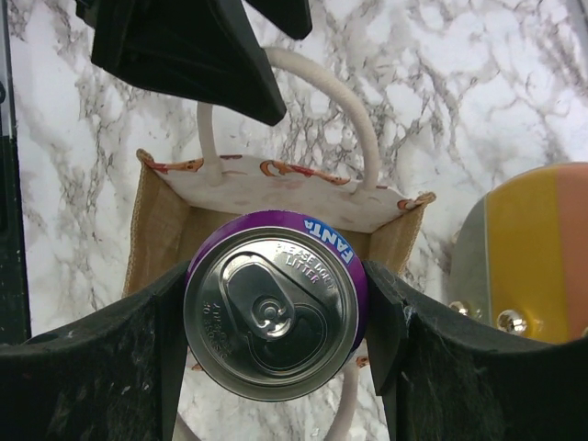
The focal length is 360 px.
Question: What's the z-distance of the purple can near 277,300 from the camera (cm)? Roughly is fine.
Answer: The purple can near 277,300 sits about 11 cm away.

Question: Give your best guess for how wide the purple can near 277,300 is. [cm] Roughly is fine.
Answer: About 6 cm.

